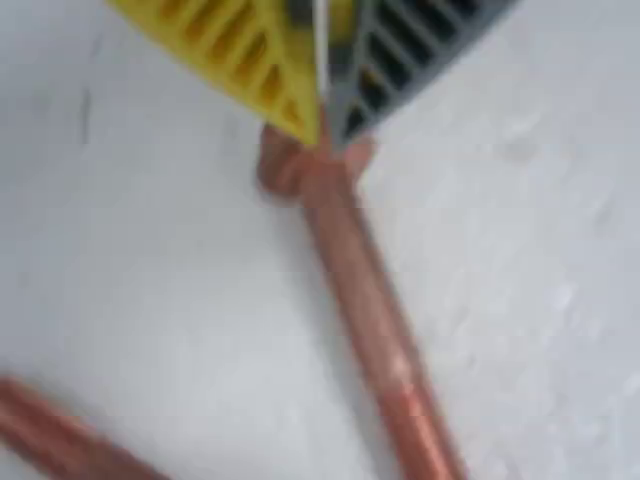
depth from camera for point (36, 399)
Use m. -> 0.164
Is point (368, 199) in excess of 0.13m from the lens? True or false? -> True.
How much distance lies between point (368, 199) and point (81, 405), point to point (m)? -> 0.132
